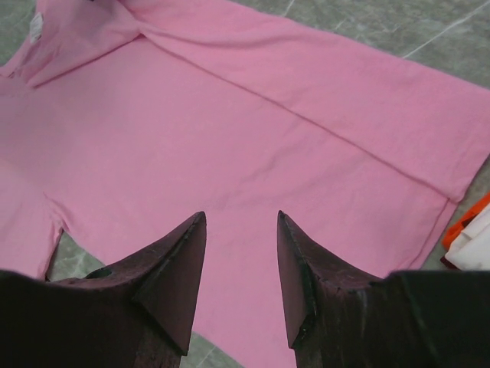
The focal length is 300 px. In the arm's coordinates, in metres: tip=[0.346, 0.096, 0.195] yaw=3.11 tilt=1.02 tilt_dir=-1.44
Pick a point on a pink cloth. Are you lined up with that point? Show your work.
Pink cloth: at (151, 113)
Going straight down, the gripper lands at: (293, 220)
Gap right in the picture ≈ -0.177 m
Gap up in the picture ≈ 0.136 m
Picture right, in the arm's axes = (cos(yaw), sin(yaw)) = (cos(3.11), sin(3.11)) = (-1.000, 0.032)
Picture up, in the arm's axes = (-sin(yaw), cos(yaw)) = (-0.032, -1.000)
Move = gap right * picture right + gap up * picture up = -0.177 * (-1.000, 0.032) + 0.136 * (-0.032, -1.000) = (0.173, -0.142) m
Target = tip + move = (0.346, 0.096) + (0.173, -0.142) = (0.519, -0.046) m
Length of the move = sqrt(0.173^2 + (-0.142)^2) = 0.224 m
Lined up (within 0.02 m)? 0.224 >= 0.02, so no
